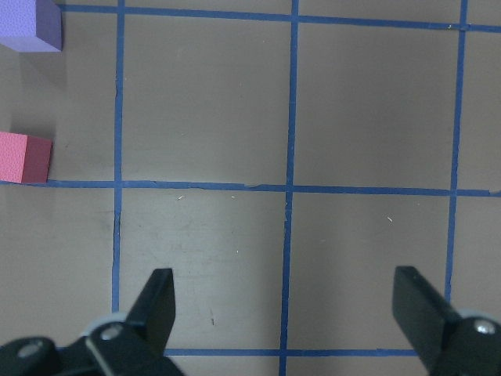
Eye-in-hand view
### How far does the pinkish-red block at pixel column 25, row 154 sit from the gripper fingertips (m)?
0.419 meters

